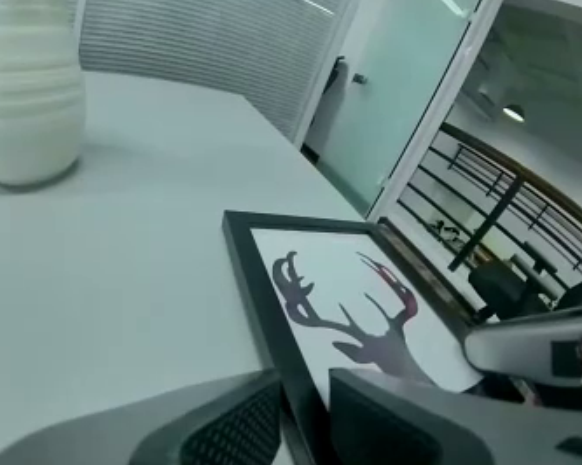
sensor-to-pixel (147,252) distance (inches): 6.5
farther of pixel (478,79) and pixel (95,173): pixel (478,79)
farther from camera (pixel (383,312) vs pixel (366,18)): pixel (366,18)
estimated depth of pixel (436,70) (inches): 60.3
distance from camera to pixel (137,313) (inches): 5.1
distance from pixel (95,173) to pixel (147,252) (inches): 4.5
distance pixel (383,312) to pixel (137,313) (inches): 5.6
